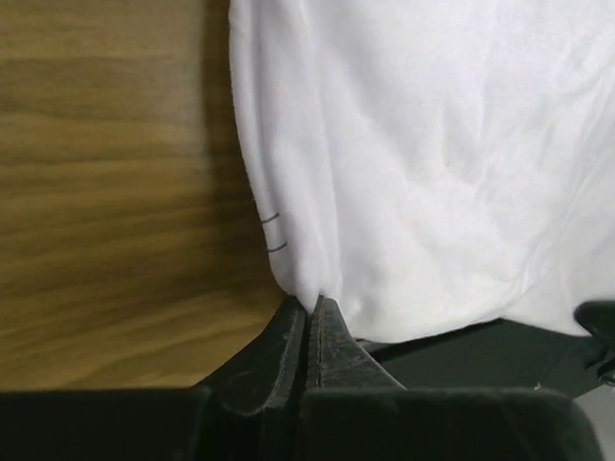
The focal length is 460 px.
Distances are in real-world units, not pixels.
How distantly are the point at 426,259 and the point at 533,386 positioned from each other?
220 millimetres

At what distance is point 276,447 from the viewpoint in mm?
59

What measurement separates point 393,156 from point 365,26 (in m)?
0.04

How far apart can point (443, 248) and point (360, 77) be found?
0.08 meters

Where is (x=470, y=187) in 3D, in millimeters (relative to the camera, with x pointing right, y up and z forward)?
(62, 16, 174)

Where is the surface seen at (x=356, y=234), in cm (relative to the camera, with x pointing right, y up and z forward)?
(1.7, -0.2, 15.7)

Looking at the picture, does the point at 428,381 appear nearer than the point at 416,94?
No

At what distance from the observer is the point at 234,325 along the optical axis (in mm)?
170

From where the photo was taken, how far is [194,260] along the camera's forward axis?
0.491ft

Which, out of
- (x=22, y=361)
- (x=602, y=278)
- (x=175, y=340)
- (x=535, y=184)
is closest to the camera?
(x=22, y=361)

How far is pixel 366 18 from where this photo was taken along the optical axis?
0.13 meters

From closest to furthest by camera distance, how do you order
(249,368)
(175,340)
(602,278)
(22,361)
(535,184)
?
(249,368)
(22,361)
(175,340)
(535,184)
(602,278)

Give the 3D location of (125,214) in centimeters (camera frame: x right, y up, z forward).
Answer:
(-5.1, 0.4, 13.2)

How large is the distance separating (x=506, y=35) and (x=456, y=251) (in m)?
0.08

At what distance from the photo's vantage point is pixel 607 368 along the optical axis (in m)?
0.39

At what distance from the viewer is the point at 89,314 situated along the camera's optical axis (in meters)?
0.14

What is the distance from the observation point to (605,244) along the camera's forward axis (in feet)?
0.73

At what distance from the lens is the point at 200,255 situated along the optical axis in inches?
5.90

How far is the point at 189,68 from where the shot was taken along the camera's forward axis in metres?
0.12

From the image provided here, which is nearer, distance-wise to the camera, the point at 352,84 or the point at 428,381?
the point at 352,84

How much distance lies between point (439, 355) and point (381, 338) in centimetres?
7.5

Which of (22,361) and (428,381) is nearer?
(22,361)

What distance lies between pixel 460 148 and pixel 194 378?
129 mm
